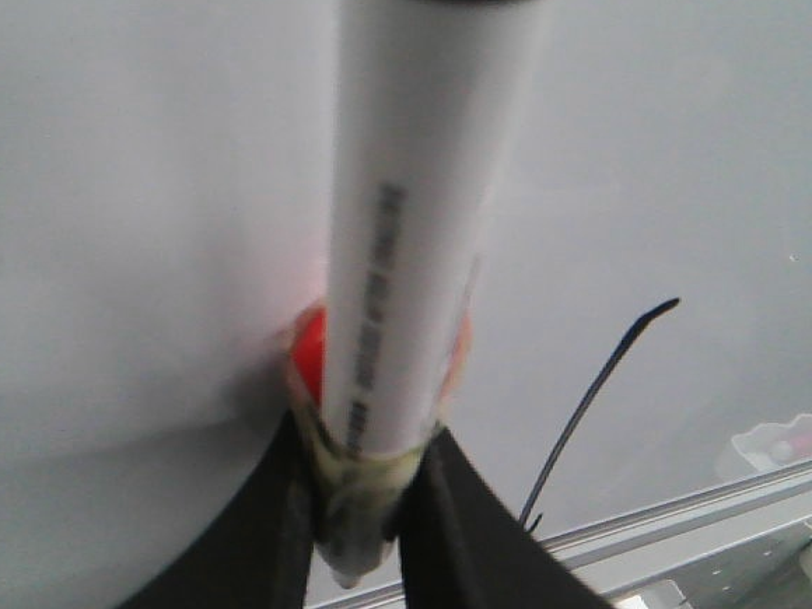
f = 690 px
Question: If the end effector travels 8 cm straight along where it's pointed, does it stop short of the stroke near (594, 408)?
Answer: No.

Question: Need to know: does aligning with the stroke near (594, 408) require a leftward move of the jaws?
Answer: No.

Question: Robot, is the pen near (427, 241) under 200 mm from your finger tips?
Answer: Yes.

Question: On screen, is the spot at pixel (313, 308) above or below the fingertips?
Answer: Above.

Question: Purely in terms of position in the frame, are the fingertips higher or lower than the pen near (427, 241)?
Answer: Lower.

